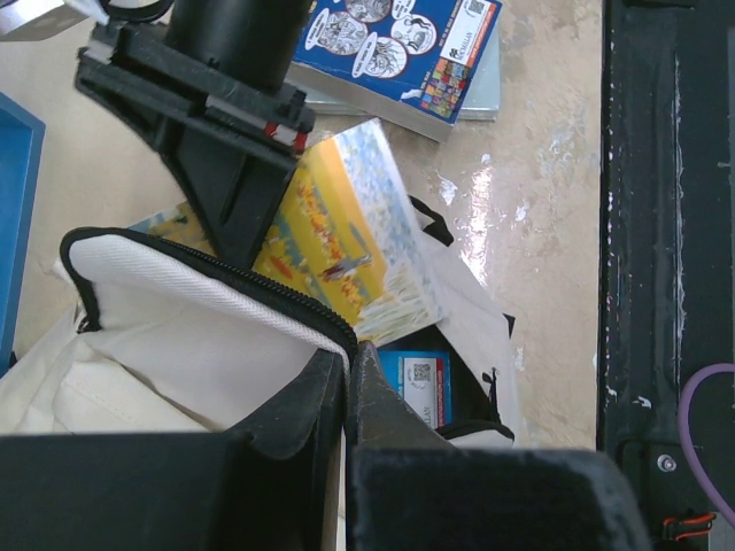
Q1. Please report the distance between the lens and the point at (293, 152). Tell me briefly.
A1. Depth: 9 inches.

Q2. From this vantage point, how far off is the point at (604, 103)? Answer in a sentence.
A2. I'd say 17 inches.

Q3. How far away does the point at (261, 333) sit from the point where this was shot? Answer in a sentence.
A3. It's roughly 6 inches from the lens.

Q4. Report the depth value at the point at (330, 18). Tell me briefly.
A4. About 15 inches from the camera.

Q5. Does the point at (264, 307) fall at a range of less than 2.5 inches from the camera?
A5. no

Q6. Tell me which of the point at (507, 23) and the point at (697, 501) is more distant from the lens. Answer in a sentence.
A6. The point at (507, 23) is farther.

